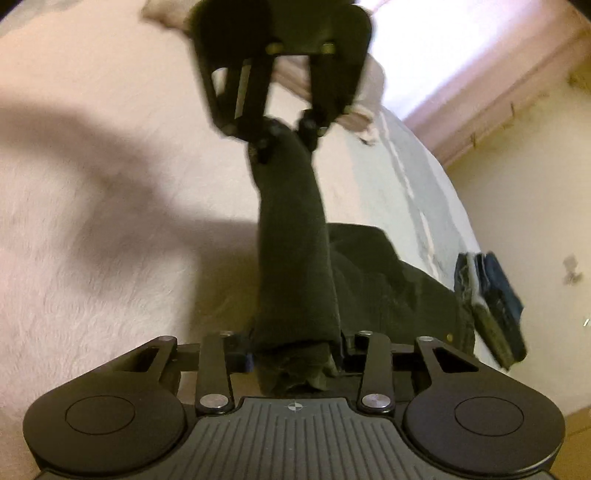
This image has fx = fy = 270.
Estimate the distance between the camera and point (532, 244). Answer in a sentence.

The camera is 1.51 meters from point (532, 244).

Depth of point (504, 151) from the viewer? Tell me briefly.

Approximately 1.65 meters.

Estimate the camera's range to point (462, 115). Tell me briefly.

Depth: 1.60 meters.

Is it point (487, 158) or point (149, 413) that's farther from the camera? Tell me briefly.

Point (487, 158), by depth.

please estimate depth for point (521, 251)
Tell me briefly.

Looks like 1.58 meters.

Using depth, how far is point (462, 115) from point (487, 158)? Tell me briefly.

Roughly 0.46 meters.

